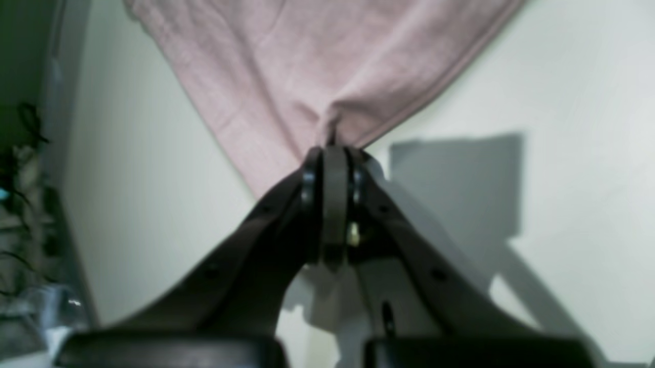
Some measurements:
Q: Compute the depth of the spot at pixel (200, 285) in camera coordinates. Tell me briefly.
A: I'd say 0.059 metres.
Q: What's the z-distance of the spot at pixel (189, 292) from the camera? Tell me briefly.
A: 0.057 metres or so.
